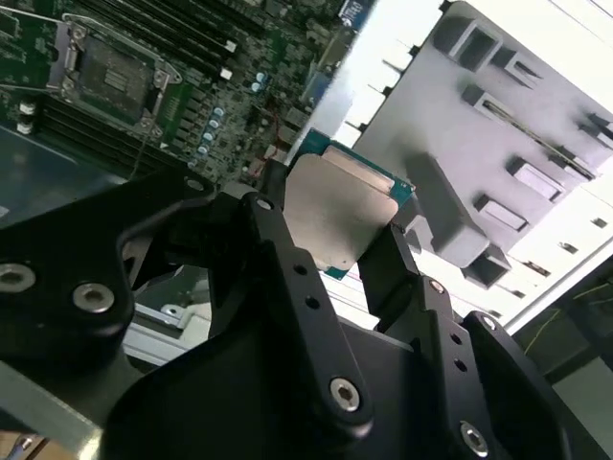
depth of point column 33, row 143
(Unit: centimetres) Leave out the unit.

35.7

Is point column 374, row 41 farther from the camera than point column 48, row 269?

Yes.

How far is point column 368, row 225 located from point column 38, row 54? (Unit: centimetres) Leave out the unit.

34.5

Find which of point column 368, row 225 and point column 38, row 54 lies farther from the camera.

point column 38, row 54

For this image, determine the depth of point column 252, row 241. (Unit: centimetres) Leave out the unit.

9.4

How far is point column 505, row 358 from me, looking through this camera? (Unit: centimetres) Leave out the unit.

9.9

